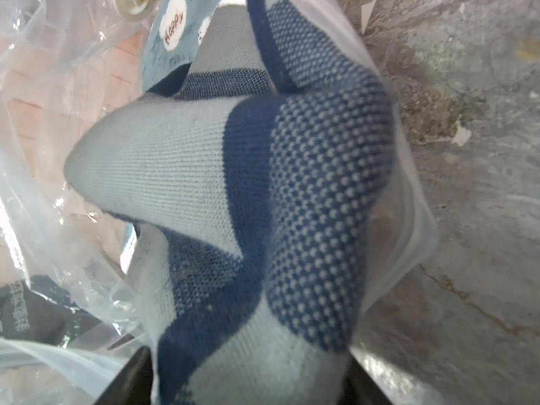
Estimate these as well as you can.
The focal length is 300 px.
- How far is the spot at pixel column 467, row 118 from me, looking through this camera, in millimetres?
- Estimated at 134 mm.
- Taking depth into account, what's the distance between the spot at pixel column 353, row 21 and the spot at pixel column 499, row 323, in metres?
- It's about 0.165 m.
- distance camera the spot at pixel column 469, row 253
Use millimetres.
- 127 mm, roughly.
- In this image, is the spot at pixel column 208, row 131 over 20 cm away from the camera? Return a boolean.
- False
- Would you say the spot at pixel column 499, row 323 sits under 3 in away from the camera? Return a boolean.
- False
